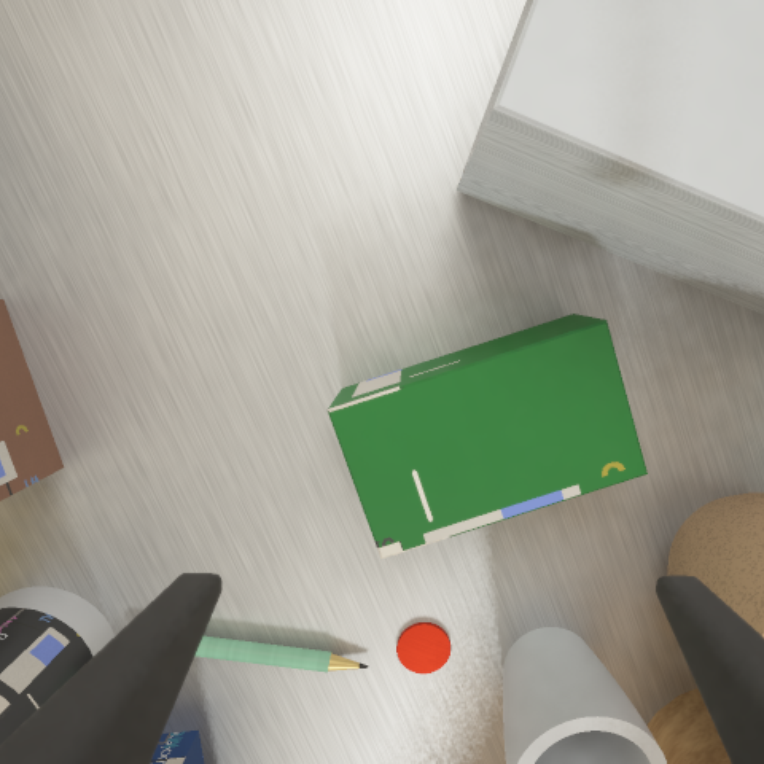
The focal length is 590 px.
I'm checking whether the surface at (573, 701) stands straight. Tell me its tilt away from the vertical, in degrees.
3°.
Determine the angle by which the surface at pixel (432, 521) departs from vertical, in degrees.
90°.
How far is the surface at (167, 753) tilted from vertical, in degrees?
0°.
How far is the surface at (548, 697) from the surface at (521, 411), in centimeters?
10 centimetres.
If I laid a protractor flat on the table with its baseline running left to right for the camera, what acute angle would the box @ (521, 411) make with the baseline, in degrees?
19°.
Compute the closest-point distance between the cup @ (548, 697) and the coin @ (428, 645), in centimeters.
2 centimetres.
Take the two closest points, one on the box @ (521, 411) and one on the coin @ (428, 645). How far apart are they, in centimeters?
5 centimetres.
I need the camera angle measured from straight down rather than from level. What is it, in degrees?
10°.
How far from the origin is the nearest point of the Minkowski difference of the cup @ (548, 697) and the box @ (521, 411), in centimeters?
6 centimetres.
